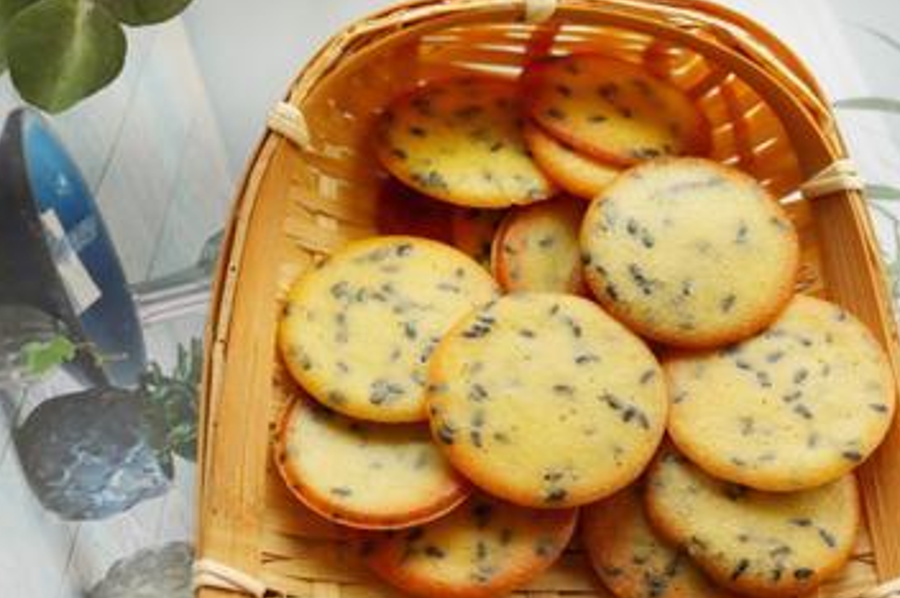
width across the round cookie at (x=545, y=399) = 49 millimeters
